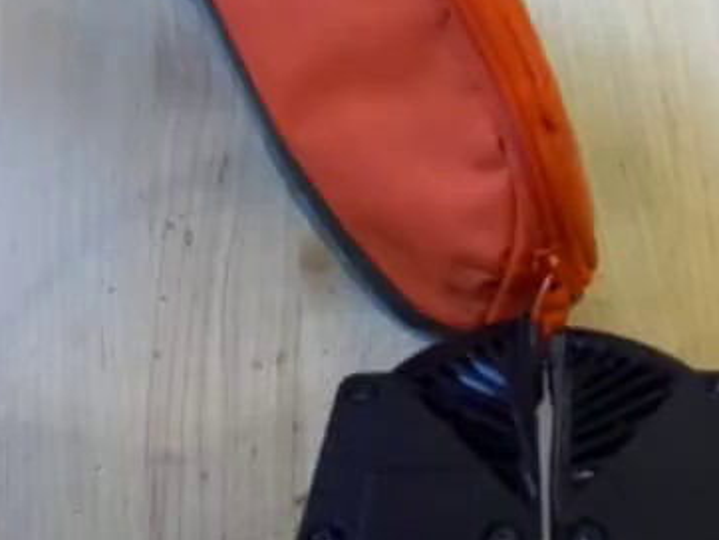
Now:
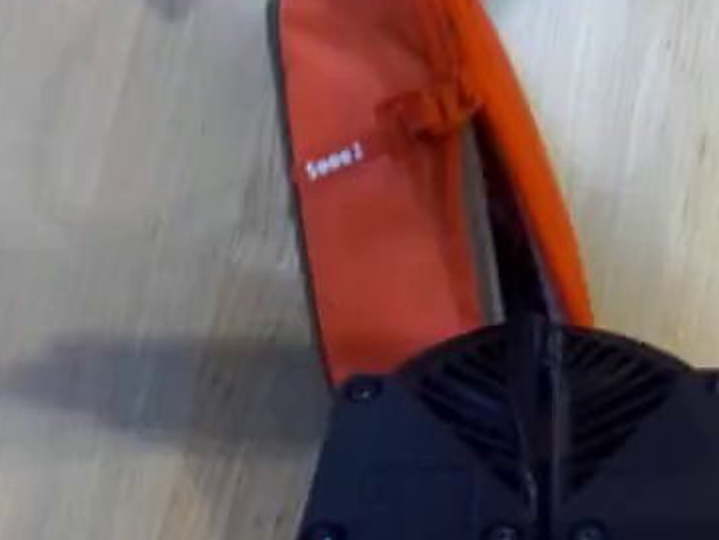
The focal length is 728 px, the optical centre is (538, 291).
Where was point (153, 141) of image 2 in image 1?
[53, 13]
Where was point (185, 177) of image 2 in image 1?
[93, 39]
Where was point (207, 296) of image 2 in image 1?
[143, 145]
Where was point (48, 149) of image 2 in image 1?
out of view
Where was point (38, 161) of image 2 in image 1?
out of view
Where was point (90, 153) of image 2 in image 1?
out of view
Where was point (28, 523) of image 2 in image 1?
out of view
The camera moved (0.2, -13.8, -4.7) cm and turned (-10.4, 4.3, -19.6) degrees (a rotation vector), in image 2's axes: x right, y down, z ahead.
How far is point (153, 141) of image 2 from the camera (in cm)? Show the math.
In image 1: (53, 13)
Lens distortion: small
With the camera's turn undone = (53, 13) rotated by (10.4, -4.3, 19.6) degrees = (76, -361)
Shift in y = -361 − 141 = -502 px
Pixels from centre = -361 − 291 = -652 px
Depth = (focal length × move down − pixels from centre × move ahead) / shift = (728 × (-13.8) − (-652) × (-4.7)) / (-502) = (-10046.4 − 3064.4) / (-502) = -13110.8 / (-502) = 26.1 cm
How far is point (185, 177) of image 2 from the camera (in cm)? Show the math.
In image 1: (93, 39)
Lens distortion: small
With the camera's turn undone = (93, 39) rotated by (10.4, -4.3, 19.6) degrees = (116, -309)
Shift in y = -309 − 177 = -486 px
Pixels from centre = -309 − 291 = -600 px
Depth = (focal length × move down − pixels from centre × move ahead) / shift = (728 × (-13.8) − (-600) × (-4.7)) / (-486) = (-10046.4 − 2820) / (-486) = -12866.4 / (-486) = 26.5 cm
